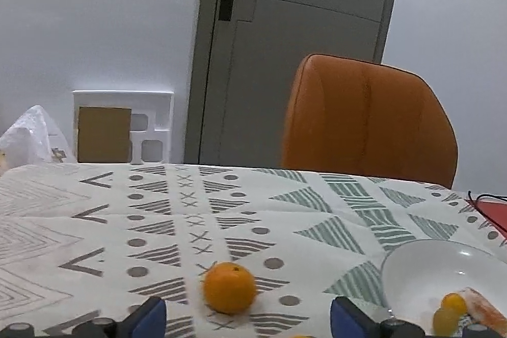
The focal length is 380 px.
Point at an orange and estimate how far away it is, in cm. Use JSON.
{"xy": [230, 291], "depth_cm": 28.9}
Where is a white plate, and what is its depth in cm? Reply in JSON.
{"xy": [422, 270], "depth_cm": 35.0}
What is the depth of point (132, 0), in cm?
137.0
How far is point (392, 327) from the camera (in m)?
0.101
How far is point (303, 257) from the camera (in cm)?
36.8
